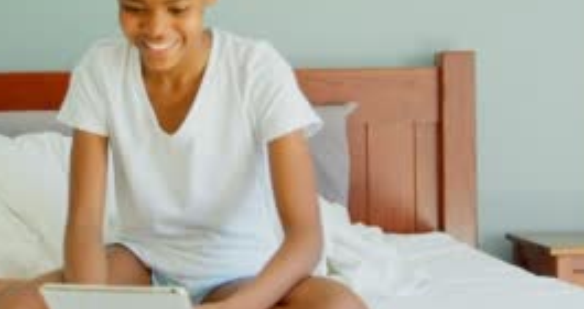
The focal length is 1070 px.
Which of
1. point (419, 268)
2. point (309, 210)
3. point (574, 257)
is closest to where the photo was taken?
point (309, 210)

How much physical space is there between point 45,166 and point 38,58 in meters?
0.71

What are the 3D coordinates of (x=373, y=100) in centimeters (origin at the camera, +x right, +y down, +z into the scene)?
(21, -14, 284)

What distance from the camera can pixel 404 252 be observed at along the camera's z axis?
2.43 m

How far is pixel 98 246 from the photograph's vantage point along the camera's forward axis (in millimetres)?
1566

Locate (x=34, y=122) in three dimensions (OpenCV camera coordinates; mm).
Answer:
(-612, -74, 2502)

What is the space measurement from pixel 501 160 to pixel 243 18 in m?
0.80

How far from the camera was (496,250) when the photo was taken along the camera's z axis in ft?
9.91

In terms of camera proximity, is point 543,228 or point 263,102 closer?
point 263,102

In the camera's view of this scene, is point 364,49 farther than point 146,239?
Yes

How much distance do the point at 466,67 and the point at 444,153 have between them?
230mm

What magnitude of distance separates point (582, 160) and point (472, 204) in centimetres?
37

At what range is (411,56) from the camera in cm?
295

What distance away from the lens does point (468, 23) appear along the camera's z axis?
297 cm

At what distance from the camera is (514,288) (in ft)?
6.47

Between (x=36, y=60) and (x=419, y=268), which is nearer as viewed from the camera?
(x=419, y=268)

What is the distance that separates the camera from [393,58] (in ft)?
9.64

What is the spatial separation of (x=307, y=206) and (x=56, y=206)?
72 cm

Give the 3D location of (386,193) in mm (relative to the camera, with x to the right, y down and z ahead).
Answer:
(243, 99, 2859)

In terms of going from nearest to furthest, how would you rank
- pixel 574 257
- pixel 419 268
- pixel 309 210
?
pixel 309 210 → pixel 419 268 → pixel 574 257

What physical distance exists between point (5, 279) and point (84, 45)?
3.88 ft

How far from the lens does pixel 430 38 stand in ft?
9.70

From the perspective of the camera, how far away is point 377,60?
2934 millimetres
